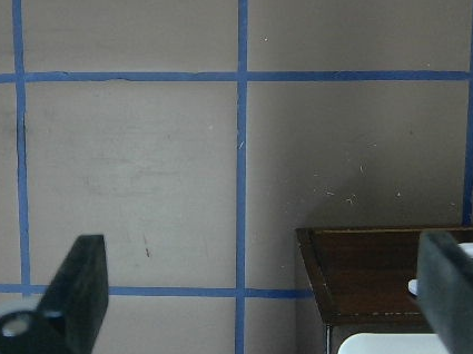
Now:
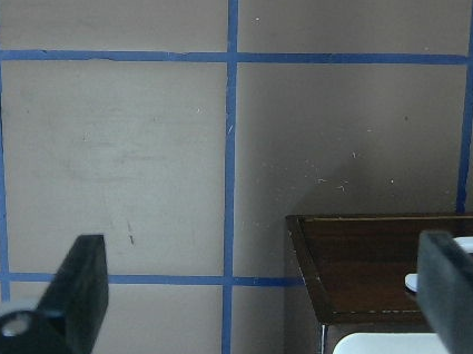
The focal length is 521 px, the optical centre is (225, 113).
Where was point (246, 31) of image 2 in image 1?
[255, 51]
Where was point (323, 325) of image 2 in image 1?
[328, 326]
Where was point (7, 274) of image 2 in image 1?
[28, 286]
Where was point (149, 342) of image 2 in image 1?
[165, 353]
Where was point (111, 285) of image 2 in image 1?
[127, 296]
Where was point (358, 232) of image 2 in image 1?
[366, 243]
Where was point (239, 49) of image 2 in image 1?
[249, 68]
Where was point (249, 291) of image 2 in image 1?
[261, 303]
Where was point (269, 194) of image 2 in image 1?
[280, 207]
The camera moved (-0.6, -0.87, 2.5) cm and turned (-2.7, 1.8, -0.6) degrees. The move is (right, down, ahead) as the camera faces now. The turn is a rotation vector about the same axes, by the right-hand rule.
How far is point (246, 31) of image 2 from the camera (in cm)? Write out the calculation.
Match in image 1: (255, 51)
Lens distortion: small
Without the rotation = (255, 51) rotated by (2.7, -1.8, 0.6) degrees = (240, 26)
Shift in x = 240 - 246 = -6 px, too small to triangulate
Depth ≈ 51.5 cm
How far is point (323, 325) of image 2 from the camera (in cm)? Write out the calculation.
Match in image 1: (328, 326)
Lens distortion: small
Without the rotation = (328, 326) rotated by (2.7, -1.8, 0.6) degrees = (307, 298)
Shift in y = 298 - 325 = -27 px
Pixels from centre = 298 - 113 = 185 px
Depth = (focal length * move down - pixels from centre * move ahead) / shift = (521 * (-0.87) - 185 * 2.5) / (-27) = (-453.27 - 462.5) / (-27) = -915.77 / (-27) = 33.9 cm
